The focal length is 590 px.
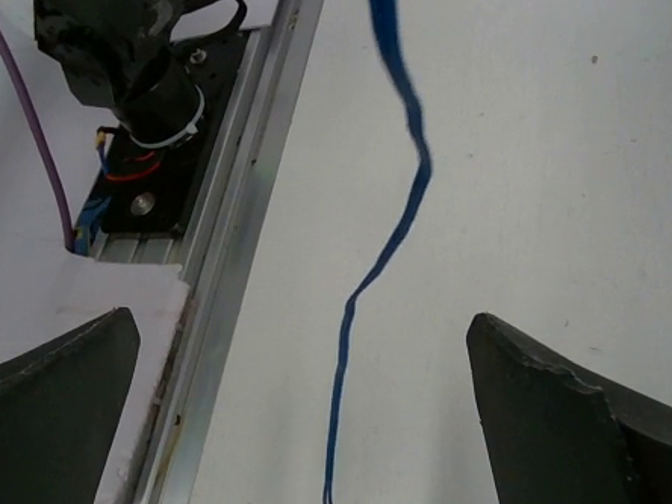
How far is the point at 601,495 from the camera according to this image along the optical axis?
80mm

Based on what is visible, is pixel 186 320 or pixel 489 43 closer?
pixel 186 320

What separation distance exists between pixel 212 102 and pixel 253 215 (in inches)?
4.67

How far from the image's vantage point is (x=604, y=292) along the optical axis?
0.31 metres

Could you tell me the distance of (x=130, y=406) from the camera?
353 millimetres

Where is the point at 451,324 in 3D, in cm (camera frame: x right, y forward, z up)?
(6.3, 32.2, -3.9)

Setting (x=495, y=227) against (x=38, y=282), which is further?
(x=38, y=282)

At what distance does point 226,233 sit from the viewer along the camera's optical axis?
1.345ft

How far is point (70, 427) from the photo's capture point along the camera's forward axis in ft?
0.36

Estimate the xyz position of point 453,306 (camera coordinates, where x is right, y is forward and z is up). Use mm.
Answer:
(64, 327, -30)

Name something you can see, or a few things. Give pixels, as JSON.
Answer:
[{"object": "blue cord", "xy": [407, 218]}]

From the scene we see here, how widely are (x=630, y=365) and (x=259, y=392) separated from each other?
0.633ft

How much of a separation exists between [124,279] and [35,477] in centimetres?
32.9

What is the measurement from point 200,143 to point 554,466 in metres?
0.40

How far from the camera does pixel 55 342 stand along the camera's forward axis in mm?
118

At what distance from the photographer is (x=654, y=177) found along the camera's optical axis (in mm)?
330

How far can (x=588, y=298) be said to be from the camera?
1.005ft

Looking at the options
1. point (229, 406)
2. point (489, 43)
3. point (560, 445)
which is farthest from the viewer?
point (489, 43)
